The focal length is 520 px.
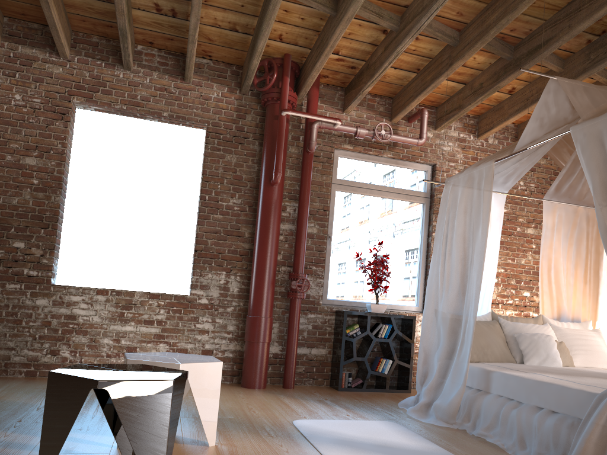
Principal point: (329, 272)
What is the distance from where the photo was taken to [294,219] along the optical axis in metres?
5.73

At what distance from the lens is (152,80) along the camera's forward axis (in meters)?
5.34

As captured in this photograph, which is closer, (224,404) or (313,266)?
(224,404)

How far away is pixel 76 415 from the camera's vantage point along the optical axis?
84.2 inches

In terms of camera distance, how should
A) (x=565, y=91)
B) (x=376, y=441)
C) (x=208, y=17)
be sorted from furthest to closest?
(x=208, y=17) > (x=565, y=91) > (x=376, y=441)

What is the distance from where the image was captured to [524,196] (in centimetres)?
508

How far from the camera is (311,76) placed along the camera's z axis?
518 cm

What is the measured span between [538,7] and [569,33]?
356 millimetres

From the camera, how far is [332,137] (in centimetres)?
590

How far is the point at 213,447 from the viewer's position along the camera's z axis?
3.01 m

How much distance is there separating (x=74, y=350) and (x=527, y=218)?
542 centimetres

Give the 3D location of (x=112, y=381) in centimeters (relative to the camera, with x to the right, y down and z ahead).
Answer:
(-88, 44, 214)

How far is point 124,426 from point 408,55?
175 inches

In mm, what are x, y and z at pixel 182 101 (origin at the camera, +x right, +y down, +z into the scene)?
(-1536, -1777, 5427)

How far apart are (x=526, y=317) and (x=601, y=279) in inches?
53.5

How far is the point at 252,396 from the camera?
4775 mm

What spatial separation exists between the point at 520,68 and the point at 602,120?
86cm

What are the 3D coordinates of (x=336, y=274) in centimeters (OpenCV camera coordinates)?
(8, 1, 595)

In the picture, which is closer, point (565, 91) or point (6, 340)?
point (565, 91)

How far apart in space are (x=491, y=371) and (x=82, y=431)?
285 cm

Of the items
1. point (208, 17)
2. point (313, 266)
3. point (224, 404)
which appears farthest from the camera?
point (313, 266)

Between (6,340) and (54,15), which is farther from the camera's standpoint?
(6,340)

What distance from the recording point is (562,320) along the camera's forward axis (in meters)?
5.16
